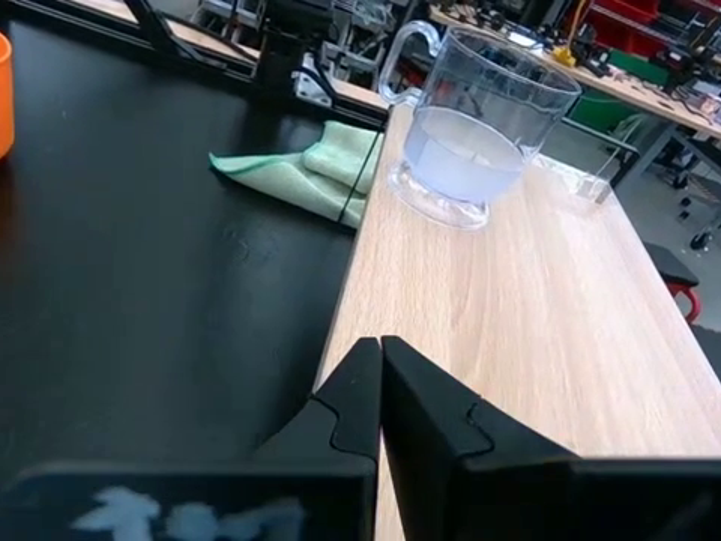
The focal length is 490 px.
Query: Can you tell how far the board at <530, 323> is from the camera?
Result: ~23 cm
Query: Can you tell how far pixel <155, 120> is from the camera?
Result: ~52 cm
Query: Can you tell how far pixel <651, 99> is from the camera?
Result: ~235 cm
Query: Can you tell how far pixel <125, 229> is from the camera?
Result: ~38 cm
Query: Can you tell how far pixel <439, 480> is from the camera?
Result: ~6 cm
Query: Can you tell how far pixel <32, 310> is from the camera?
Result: ~30 cm
